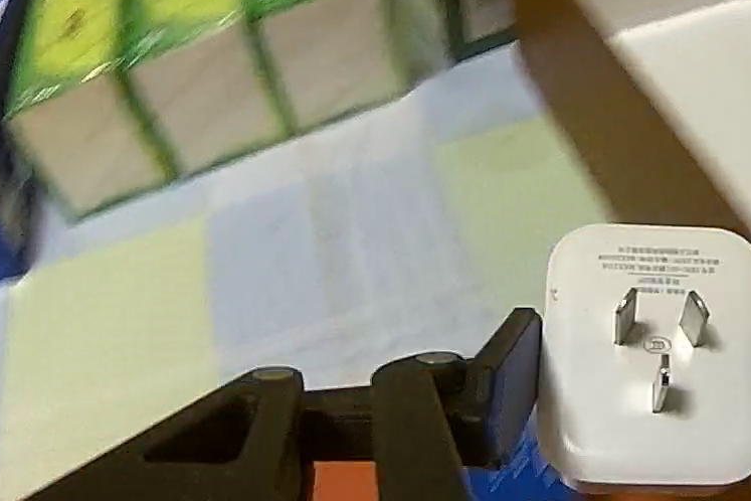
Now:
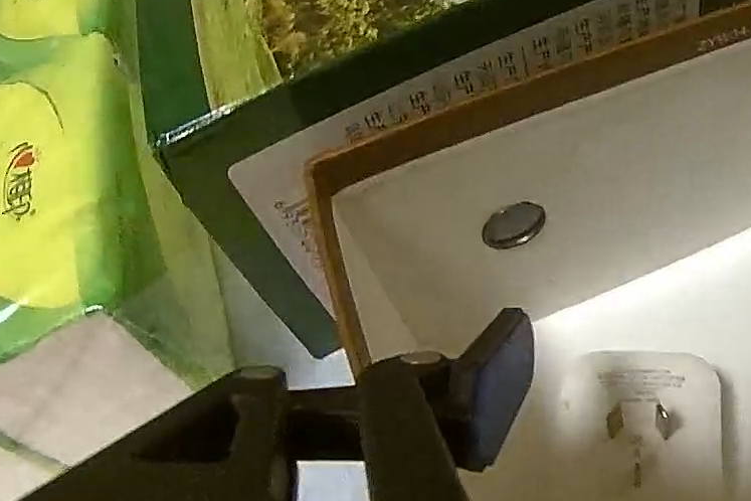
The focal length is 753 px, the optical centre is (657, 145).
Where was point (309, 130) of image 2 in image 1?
out of view
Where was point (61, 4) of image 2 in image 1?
out of view
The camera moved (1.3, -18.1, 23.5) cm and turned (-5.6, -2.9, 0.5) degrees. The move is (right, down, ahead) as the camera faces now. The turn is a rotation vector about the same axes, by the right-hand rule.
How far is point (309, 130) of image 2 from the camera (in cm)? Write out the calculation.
Match in image 1: out of view, so can't triangulate
Depth ≈ 18.2 cm
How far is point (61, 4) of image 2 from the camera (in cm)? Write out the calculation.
Match in image 1: out of view, so can't triangulate
Depth ≈ 24.1 cm
